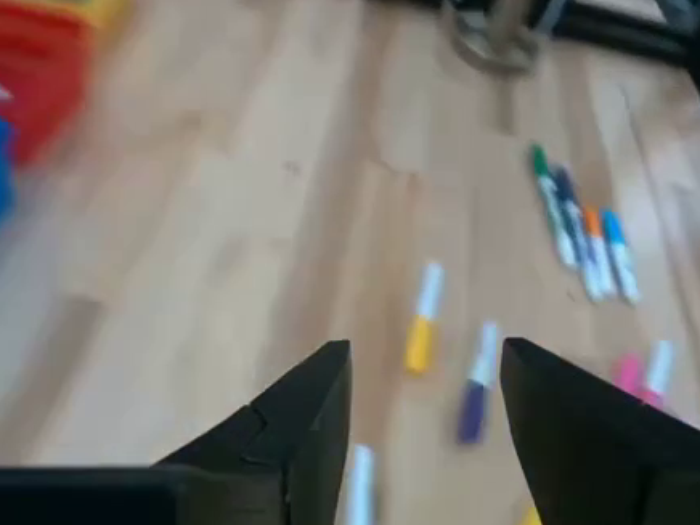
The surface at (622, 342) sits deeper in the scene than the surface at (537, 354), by twenty-six centimetres.
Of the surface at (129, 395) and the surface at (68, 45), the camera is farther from the surface at (68, 45).
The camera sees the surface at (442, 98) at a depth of fifty centimetres.
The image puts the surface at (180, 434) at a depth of twenty-eight centimetres.
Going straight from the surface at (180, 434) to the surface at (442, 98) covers thirty-eight centimetres.
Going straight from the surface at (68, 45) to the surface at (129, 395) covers twenty-five centimetres.
